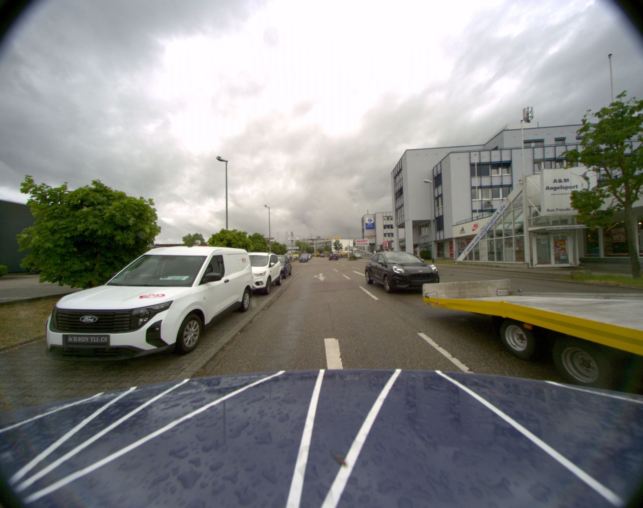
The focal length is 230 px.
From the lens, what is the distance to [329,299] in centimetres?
822

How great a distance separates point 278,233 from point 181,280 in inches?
1585

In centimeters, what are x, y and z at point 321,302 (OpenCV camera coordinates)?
(-4, 159, 783)

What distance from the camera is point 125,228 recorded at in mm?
5433

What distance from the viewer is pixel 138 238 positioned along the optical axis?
573 cm

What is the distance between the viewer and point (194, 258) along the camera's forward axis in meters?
4.60

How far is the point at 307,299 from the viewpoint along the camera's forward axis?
8.43 m

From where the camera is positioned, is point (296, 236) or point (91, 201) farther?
point (296, 236)

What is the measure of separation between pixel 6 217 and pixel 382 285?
92.3ft

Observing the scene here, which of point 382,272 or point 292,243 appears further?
point 292,243

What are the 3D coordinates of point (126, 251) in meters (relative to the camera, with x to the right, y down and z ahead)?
(-5.41, -0.14, 6.23)

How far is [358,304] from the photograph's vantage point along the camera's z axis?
720 cm

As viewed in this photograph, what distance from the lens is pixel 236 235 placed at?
13322mm

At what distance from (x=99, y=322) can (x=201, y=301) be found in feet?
4.40

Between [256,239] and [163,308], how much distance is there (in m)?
17.4

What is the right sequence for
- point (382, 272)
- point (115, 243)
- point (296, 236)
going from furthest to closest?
point (296, 236) → point (382, 272) → point (115, 243)

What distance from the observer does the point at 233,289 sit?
5.41 m

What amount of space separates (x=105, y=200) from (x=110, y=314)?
13.4ft

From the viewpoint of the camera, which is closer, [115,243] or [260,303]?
[115,243]

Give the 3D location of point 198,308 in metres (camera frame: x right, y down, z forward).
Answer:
(-2.14, 0.89, 3.90)

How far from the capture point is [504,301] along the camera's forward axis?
5395 mm

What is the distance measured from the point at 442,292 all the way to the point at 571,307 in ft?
6.86

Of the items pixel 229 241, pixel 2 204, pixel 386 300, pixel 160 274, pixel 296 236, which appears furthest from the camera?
pixel 296 236
